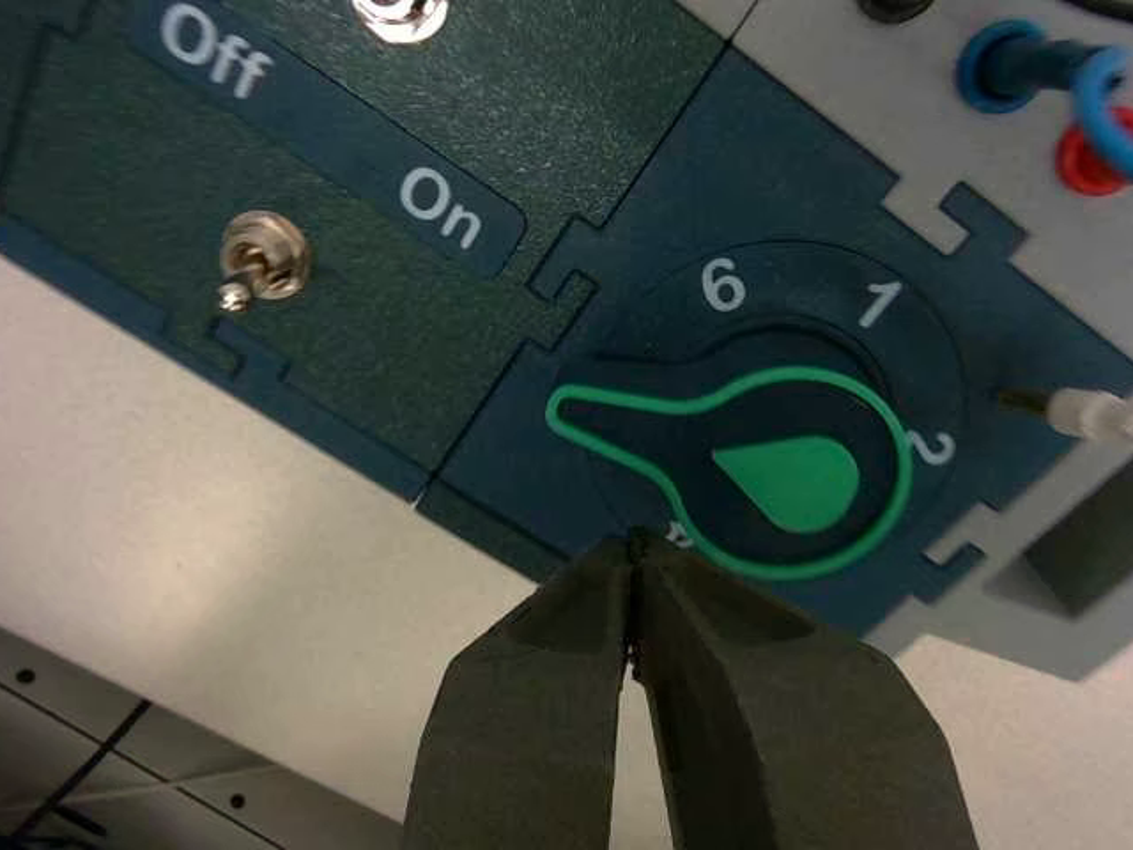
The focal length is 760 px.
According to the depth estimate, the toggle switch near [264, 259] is 0.138 m from the camera.
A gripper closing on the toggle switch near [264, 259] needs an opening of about 0.016 m.
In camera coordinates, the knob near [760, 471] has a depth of 0.129 m.
